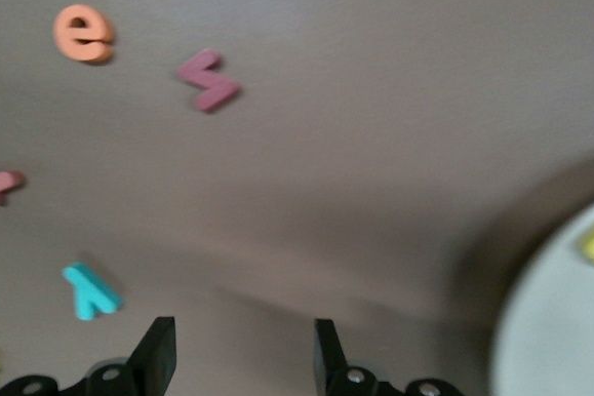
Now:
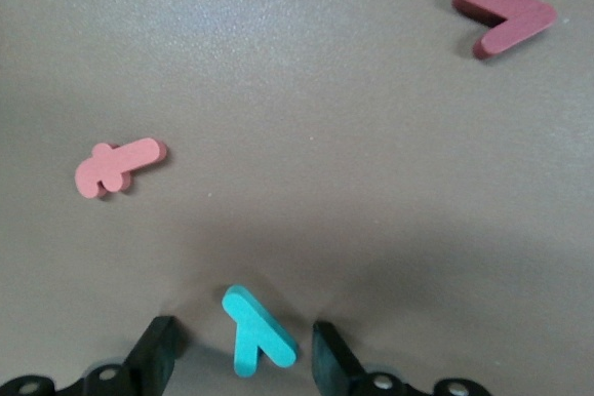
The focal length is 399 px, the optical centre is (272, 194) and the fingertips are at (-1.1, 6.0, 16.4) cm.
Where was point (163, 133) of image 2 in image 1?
[19, 166]
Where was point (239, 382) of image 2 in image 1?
[84, 324]
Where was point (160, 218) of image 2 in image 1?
[23, 220]
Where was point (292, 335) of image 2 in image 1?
[116, 293]
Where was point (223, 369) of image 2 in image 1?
[68, 316]
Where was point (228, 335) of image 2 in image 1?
[68, 293]
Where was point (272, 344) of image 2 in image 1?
[99, 299]
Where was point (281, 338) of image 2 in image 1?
[105, 295]
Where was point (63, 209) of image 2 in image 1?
out of view
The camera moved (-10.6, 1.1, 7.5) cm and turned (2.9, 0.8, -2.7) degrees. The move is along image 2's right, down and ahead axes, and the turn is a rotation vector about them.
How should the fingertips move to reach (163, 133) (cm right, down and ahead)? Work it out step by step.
In image 1: (19, 166)
Lens distortion: small
With the camera's turn undone = (19, 166) rotated by (-2.9, -0.8, 2.7) degrees = (13, 174)
Disparity in x = 13 - 163 = -150 px
Pixels from centre = 13 - 272 = -259 px
Depth = (focal length * move right - pixels from centre * move ahead) / disparity = (399 * (-10.6) - (-259) * 7.5) / (-150) = (-4229.4 - (-1942.5)) / (-150) = -2286.9 / (-150) = 15.2 cm
Right of the camera = (x - centre x) * depth / focal length = (163 - 272) * 15.2 / 399 = -4.2 cm
Down from the camera = (y - centre y) * depth / focal length = (133 - 194) * 15.2 / 399 = -2.3 cm
Offset = (right, down, depth) - fingertips = (-4.2, -2.3, 15.2) - (-1.1, 6.0, 16.4) = (-3.1, -8.3, -1.2) cm
Between the fingers? no
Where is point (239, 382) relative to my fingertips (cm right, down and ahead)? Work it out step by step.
In image 1: (84, 324)
Lens distortion: small
With the camera's turn undone = (84, 324) rotated by (-2.9, -0.8, 2.7) degrees = (67, 338)
Disparity in x = 67 - 239 = -172 px
Pixels from centre = 67 - 272 = -205 px
Depth = (focal length * move right - pixels from centre * move ahead) / disparity = (399 * (-10.6) - (-205) * 7.5) / (-172) = (-4229.4 - (-1537.5)) / (-172) = -2691.9 / (-172) = 15.7 cm
Right of the camera = (x - centre x) * depth / focal length = (239 - 272) * 15.7 / 399 = -1.3 cm
Down from the camera = (y - centre y) * depth / focal length = (382 - 194) * 15.7 / 399 = 7.4 cm
Offset = (right, down, depth) - fingertips = (-1.3, 7.4, 15.7) - (-1.1, 6.0, 16.4) = (-0.2, 1.4, -0.7) cm
Between the fingers? maybe
